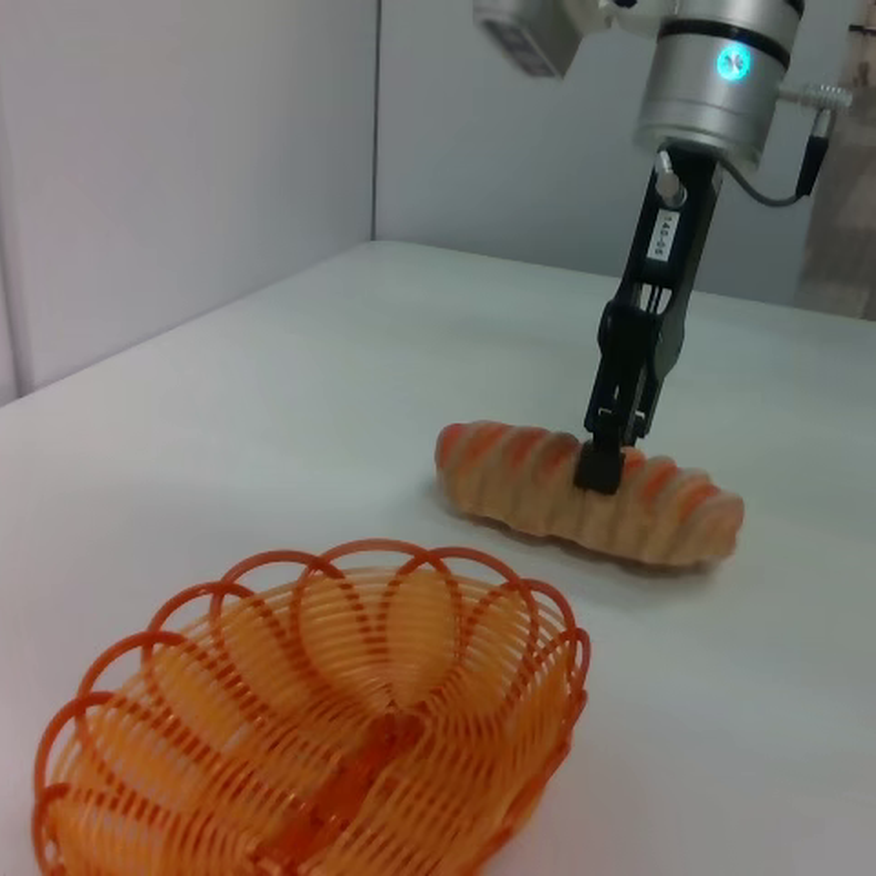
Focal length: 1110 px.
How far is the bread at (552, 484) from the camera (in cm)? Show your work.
Actual size ≈ 13.6 cm
Edge pixels: (436, 455), (735, 530)
Apparent size = √((735 - 436)² + (530 - 455)²) = 308 px
Depth = focal length · actual size / apparent size = 1110 · 13.6 / 308 = 49.0 cm
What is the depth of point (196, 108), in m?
0.653
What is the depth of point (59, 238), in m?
0.572
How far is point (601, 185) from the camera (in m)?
0.883
